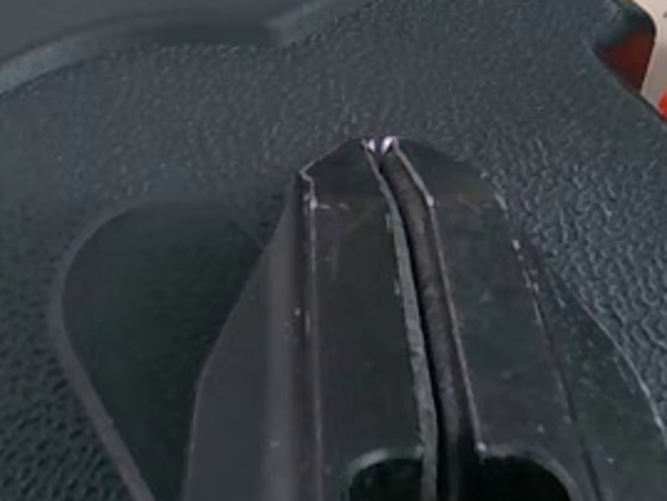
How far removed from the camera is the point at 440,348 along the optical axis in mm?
66

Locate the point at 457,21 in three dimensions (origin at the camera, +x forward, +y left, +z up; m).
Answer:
(0.123, -0.016, 0.029)

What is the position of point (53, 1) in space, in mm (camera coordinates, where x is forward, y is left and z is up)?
(117, 35, 31)

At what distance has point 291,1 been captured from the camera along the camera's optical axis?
0.121 metres

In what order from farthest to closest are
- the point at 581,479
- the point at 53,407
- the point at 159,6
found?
the point at 159,6, the point at 53,407, the point at 581,479

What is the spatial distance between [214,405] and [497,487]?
0.72 inches

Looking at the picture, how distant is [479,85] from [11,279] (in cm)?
5.8

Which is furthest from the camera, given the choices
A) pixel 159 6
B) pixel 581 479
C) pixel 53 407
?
pixel 159 6

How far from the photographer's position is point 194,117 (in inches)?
4.46

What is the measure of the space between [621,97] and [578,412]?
6.4 cm

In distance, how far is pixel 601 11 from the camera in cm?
12.4

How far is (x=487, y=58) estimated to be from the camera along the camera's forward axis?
0.394 ft

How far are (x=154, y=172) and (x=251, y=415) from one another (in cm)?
5.2

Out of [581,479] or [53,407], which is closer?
[581,479]

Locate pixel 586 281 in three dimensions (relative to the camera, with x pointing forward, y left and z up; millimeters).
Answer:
(104, -26, -3)

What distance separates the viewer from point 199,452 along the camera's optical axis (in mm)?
62

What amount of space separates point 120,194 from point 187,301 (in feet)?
0.053

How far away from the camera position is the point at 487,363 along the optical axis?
64 mm

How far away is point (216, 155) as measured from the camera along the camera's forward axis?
0.363 feet

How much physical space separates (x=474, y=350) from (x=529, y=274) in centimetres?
1.1

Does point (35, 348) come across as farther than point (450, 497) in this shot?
Yes

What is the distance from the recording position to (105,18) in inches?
4.59
